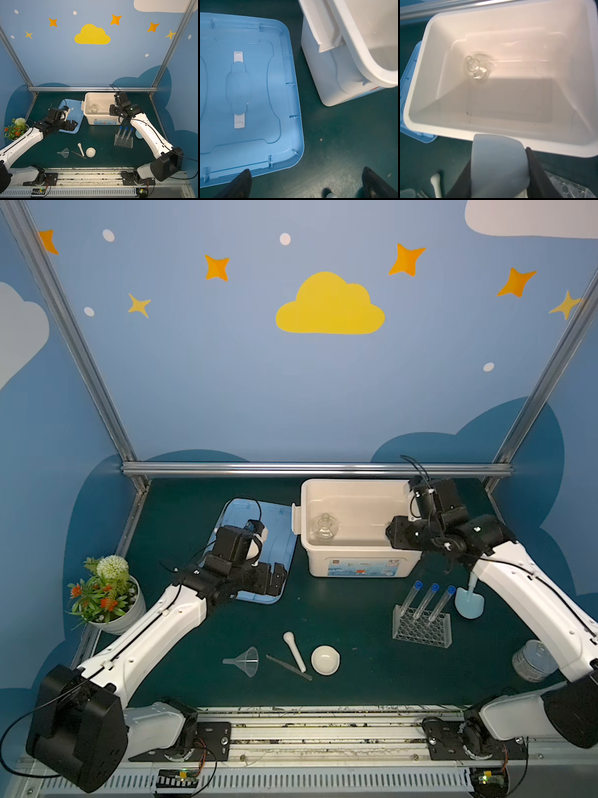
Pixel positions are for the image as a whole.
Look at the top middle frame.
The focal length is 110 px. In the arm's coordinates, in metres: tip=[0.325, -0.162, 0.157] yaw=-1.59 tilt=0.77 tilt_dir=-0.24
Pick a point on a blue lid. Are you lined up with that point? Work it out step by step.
Blue lid: at (226, 93)
Where the gripper would land if lowered vertically: (290, 156)
Offset right in the image ≈ -0.129 m
Offset up in the image ≈ 0.113 m
Image right, in the arm's axes = (cos(yaw), sin(yaw)) = (cos(-1.59), sin(-1.59)) = (-0.019, -1.000)
Image up, in the arm's axes = (-sin(yaw), cos(yaw)) = (1.000, -0.019)
Move = offset right × image right + offset up × image up = -0.129 × (-0.019, -1.000) + 0.113 × (1.000, -0.019) = (0.115, 0.127) m
New position = tip + move = (0.325, -0.162) + (0.115, 0.127) = (0.440, -0.035) m
Distance to move = √(0.115² + 0.127²) = 0.171 m
Lined up (within 0.02 m)? 0.171 ≥ 0.02, so no
